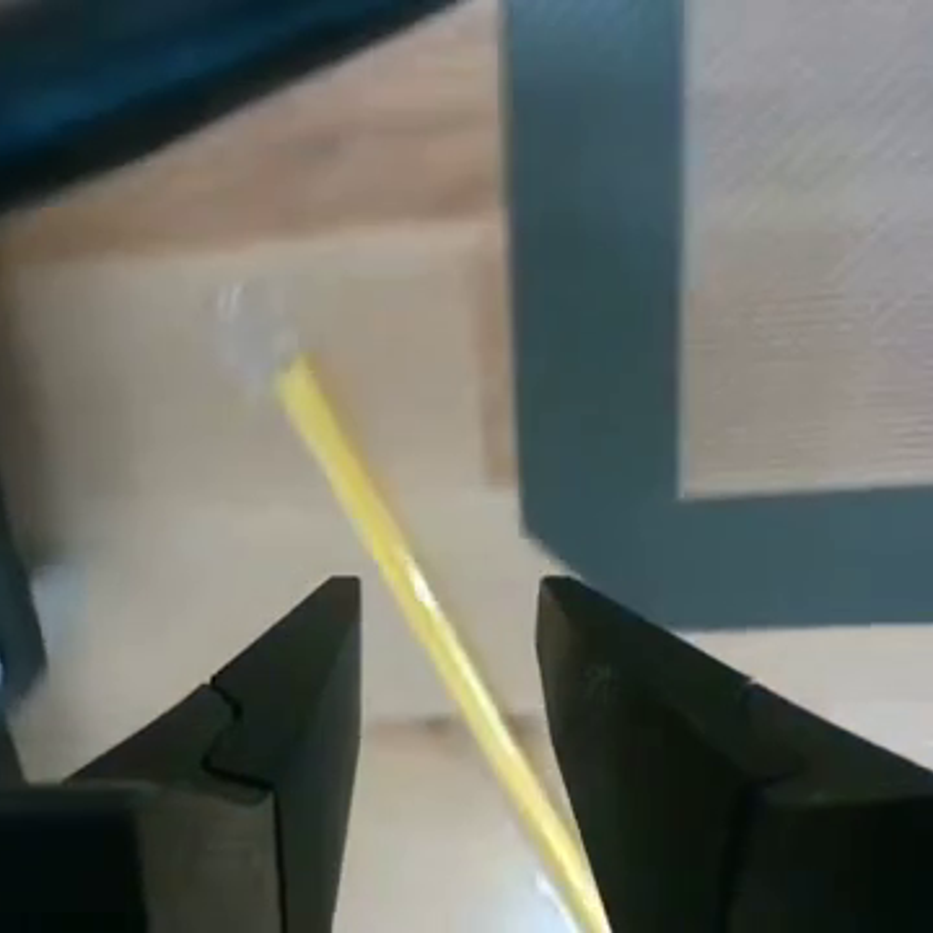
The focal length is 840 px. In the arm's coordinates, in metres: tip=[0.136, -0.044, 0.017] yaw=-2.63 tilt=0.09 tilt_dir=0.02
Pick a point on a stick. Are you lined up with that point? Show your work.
Stick: at (387, 542)
Where the gripper would land: (454, 511)
Gap right in the picture ~ -0.012 m
Gap up in the picture ~ -0.006 m
Picture right, in the arm's axes = (cos(yaw), sin(yaw)) = (cos(-2.63), sin(-2.63)) = (-0.872, -0.490)
Picture up, in the arm's axes = (-sin(yaw), cos(yaw)) = (0.490, -0.872)
Move = gap right * picture right + gap up * picture up = -0.012 * (-0.872, -0.490) + (-0.006) * (0.490, -0.872) = (0.008, 0.011) m
Goal = tip + move = (0.136, -0.044) + (0.008, 0.011) = (0.144, -0.033) m
Length of the move = sqrt(0.008**2 + 0.011**2) = 0.014 m
Lined up (within 0.02 m)? 0.014 < 0.02, so yes
